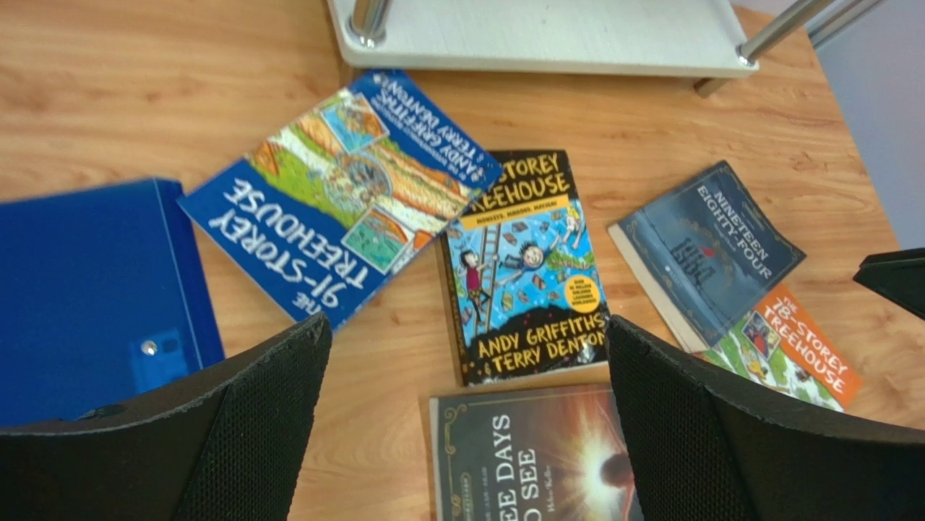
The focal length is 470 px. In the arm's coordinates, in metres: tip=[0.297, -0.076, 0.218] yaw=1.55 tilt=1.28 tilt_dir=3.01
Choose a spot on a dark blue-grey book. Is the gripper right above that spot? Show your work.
Dark blue-grey book: at (708, 254)
Spot straight below the gripper: (358, 394)
Gap right in the image ≈ 0.341 m
Gap up in the image ≈ 0.158 m
Image right, in the arm's axes = (cos(yaw), sin(yaw)) = (cos(1.55), sin(1.55)) = (0.021, 1.000)
Image up, in the arm's axes = (-sin(yaw), cos(yaw)) = (-1.000, 0.021)
Move = gap right * image right + gap up * image up = 0.341 * (0.021, 1.000) + 0.158 * (-1.000, 0.021) = (-0.151, 0.344) m
Goal = tip + move = (0.297, -0.076) + (-0.151, 0.344) = (0.146, 0.268) m
Distance to move = sqrt((-0.151)^2 + 0.344^2) = 0.376 m
Lined up (within 0.02 m)? 0.376 >= 0.02, so no
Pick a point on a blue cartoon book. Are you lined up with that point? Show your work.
Blue cartoon book: at (322, 210)
Spot straight below the gripper: (358, 394)
Gap right in the image ≈ -0.043 m
Gap up in the image ≈ 0.121 m
Image right, in the arm's axes = (cos(yaw), sin(yaw)) = (cos(1.55), sin(1.55)) = (0.021, 1.000)
Image up, in the arm's axes = (-sin(yaw), cos(yaw)) = (-1.000, 0.021)
Move = gap right * image right + gap up * image up = -0.043 * (0.021, 1.000) + 0.121 * (-1.000, 0.021) = (-0.122, -0.040) m
Goal = tip + move = (0.297, -0.076) + (-0.122, -0.040) = (0.175, -0.116) m
Distance to move = sqrt((-0.122)^2 + (-0.040)^2) = 0.128 m
Lined up (within 0.02 m)? 0.128 >= 0.02, so no
